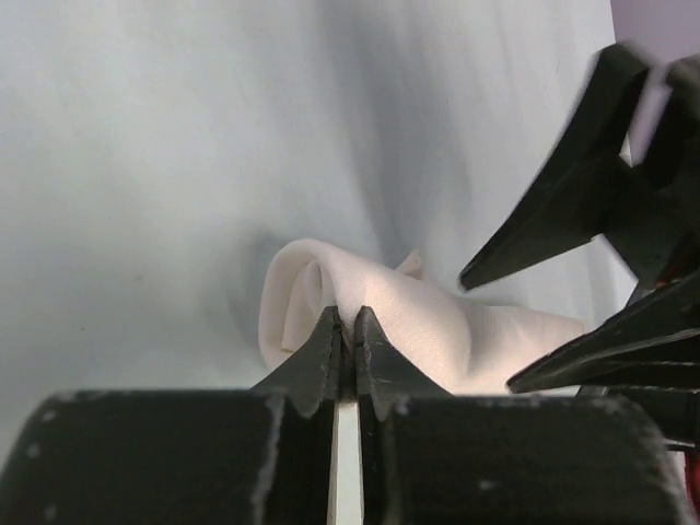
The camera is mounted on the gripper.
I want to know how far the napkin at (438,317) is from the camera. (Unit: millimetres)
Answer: 194 millimetres
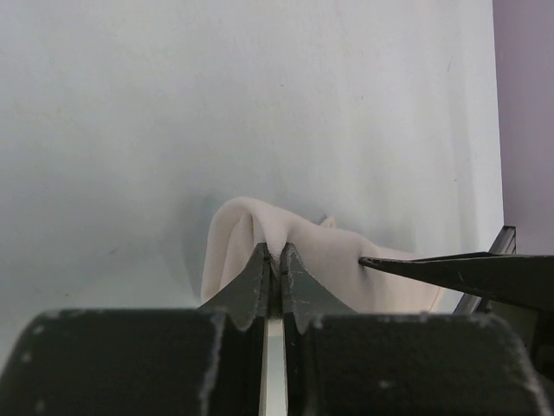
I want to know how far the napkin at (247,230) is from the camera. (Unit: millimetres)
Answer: 158 millimetres
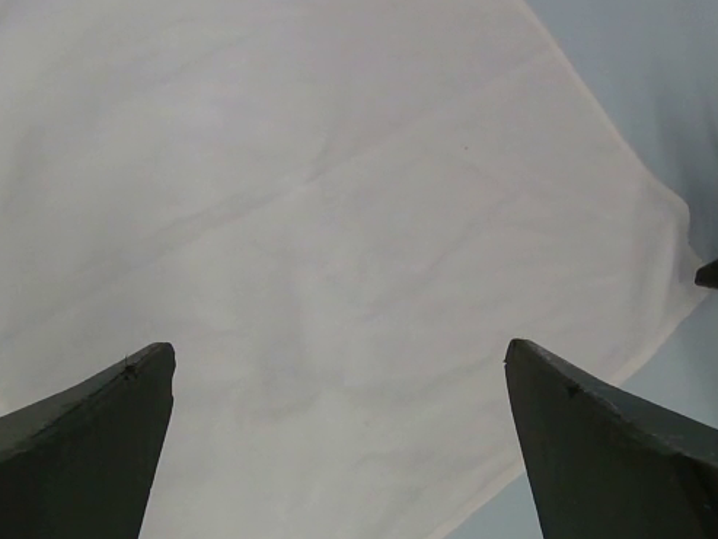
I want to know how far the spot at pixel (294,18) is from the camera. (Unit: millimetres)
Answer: 416 millimetres
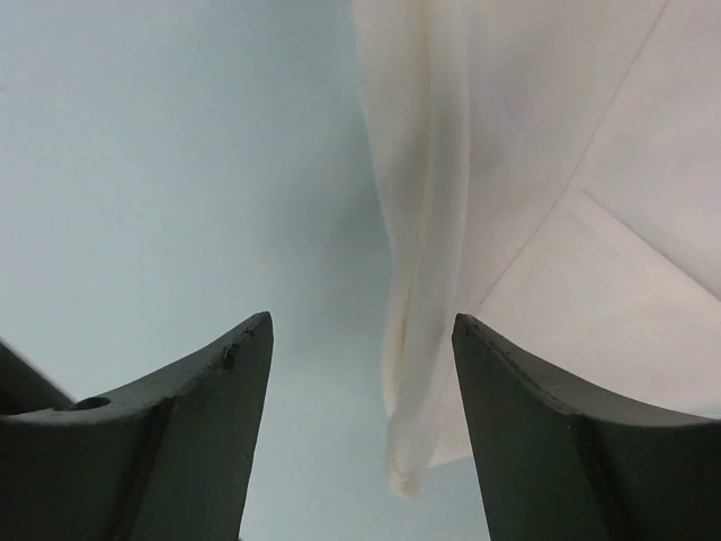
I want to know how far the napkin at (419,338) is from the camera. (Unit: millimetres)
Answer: 196 millimetres
